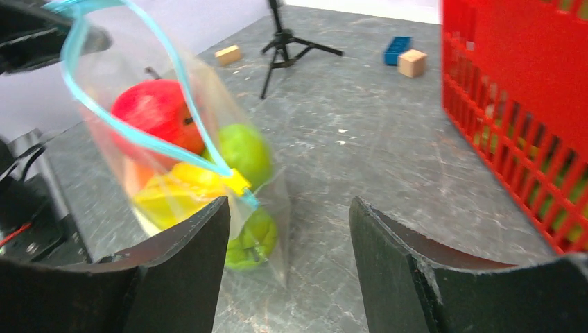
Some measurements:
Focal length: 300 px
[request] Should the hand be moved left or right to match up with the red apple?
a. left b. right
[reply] a
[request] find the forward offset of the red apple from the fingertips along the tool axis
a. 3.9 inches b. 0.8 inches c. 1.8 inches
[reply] a
